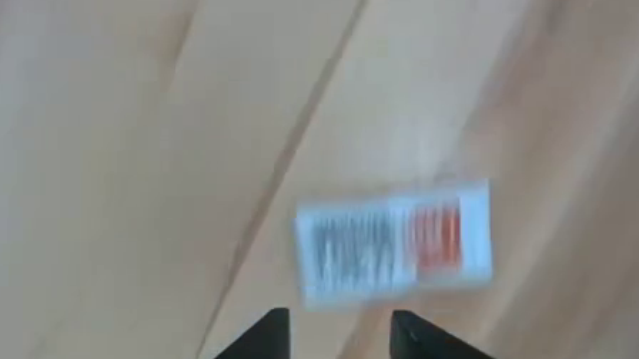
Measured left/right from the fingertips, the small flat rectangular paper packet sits 21 mm right.
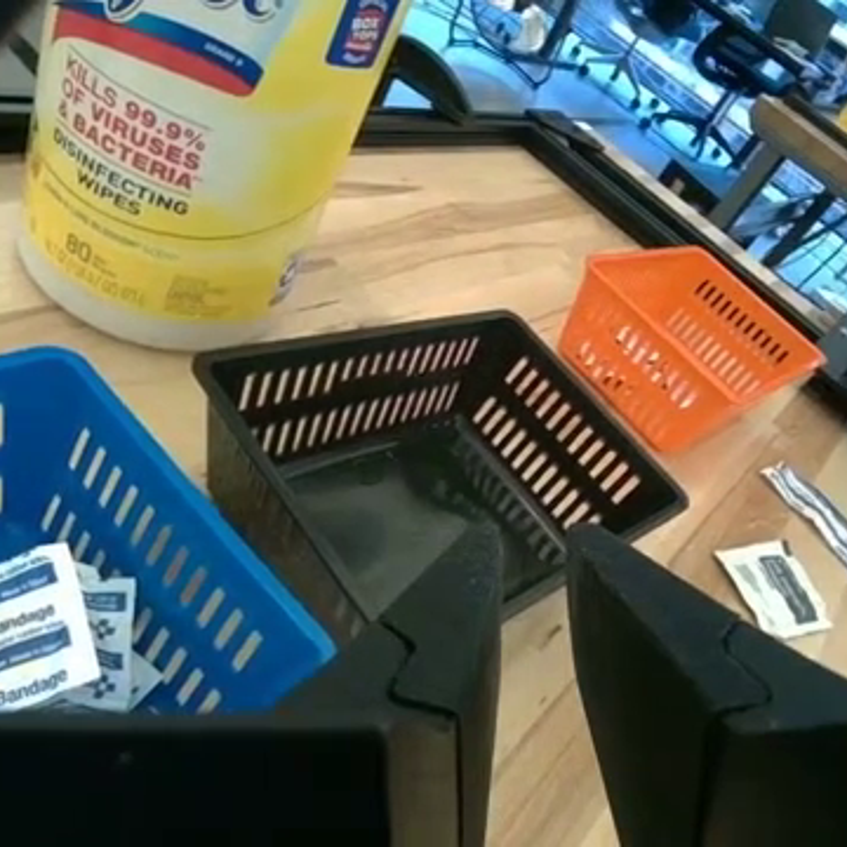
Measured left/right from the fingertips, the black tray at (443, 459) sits 22 mm left.
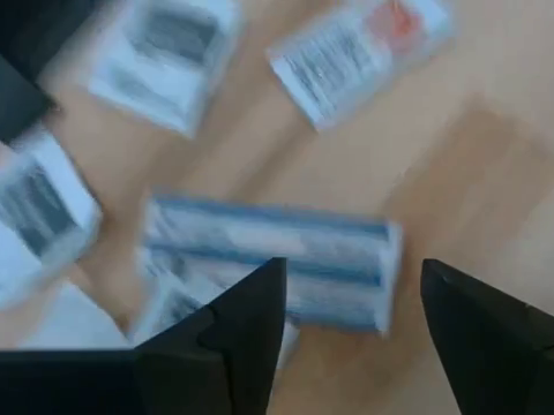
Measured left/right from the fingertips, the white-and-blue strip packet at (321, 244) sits 10 mm left.
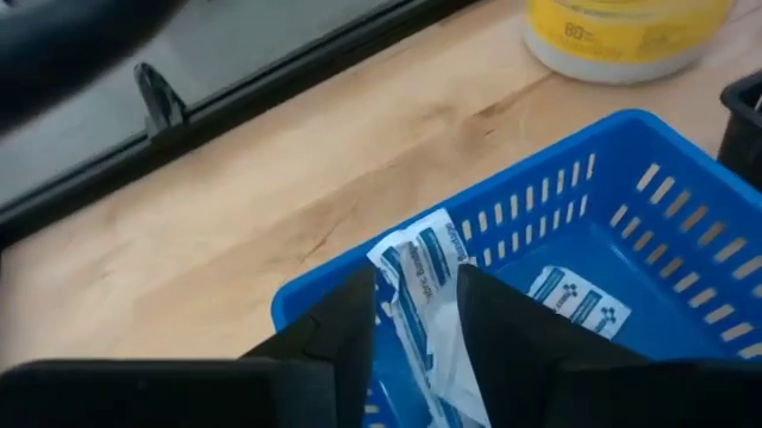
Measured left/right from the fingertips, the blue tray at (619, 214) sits 93 mm right.
